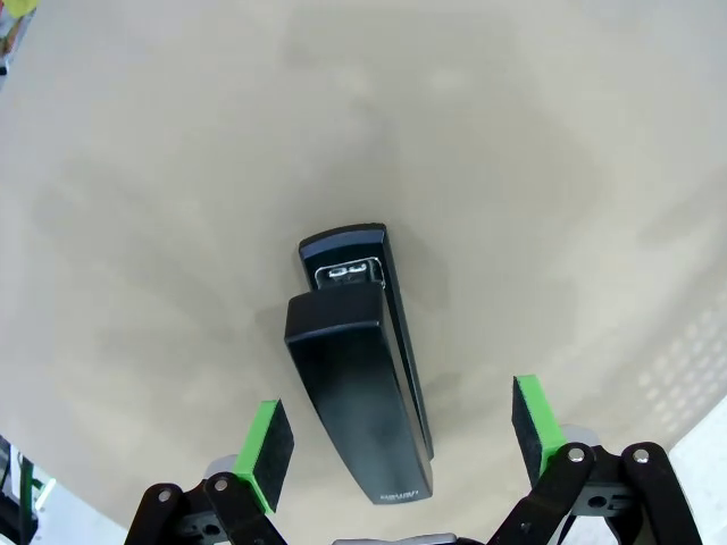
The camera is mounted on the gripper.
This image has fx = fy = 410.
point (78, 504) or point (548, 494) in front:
point (548, 494)
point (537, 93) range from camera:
12.9 centimetres
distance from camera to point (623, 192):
14.1 centimetres
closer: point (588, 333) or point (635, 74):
point (635, 74)
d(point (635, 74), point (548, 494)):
14.9 centimetres
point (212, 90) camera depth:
13.3 centimetres
